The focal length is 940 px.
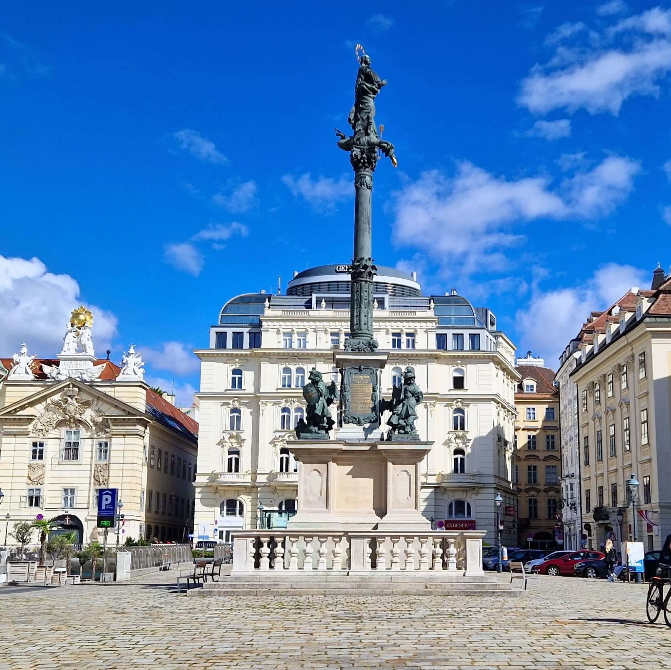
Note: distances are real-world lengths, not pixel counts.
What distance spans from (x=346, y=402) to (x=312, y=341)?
4229cm

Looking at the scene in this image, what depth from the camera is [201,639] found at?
13178mm

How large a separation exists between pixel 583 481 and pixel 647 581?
26.6 meters

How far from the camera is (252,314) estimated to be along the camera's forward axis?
70409 millimetres

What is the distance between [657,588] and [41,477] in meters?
56.9

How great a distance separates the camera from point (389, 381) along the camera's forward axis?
68459 mm

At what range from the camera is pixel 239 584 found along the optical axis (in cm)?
2135

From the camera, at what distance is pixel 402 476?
78.6ft

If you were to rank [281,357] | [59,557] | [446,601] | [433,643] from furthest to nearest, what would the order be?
1. [281,357]
2. [59,557]
3. [446,601]
4. [433,643]

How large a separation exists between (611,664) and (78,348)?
65.2 metres

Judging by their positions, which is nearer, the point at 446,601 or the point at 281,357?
the point at 446,601

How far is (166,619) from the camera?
1642 cm

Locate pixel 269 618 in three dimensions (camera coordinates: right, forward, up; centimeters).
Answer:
(-113, 1596, -484)

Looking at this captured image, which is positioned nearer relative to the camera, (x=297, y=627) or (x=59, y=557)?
(x=297, y=627)

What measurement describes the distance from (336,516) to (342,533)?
151 cm

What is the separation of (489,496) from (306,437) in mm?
44719

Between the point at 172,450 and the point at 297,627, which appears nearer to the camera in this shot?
the point at 297,627

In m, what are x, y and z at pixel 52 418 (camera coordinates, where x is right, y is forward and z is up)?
(-20.12, 67.08, -5.94)

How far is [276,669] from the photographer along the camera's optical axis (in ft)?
34.0

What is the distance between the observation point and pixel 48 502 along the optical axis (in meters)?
65.5

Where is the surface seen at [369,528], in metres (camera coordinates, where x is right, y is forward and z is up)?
(0.87, 23.49, -4.86)

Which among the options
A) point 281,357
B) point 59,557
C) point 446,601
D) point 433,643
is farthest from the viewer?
point 281,357

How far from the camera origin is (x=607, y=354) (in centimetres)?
5597
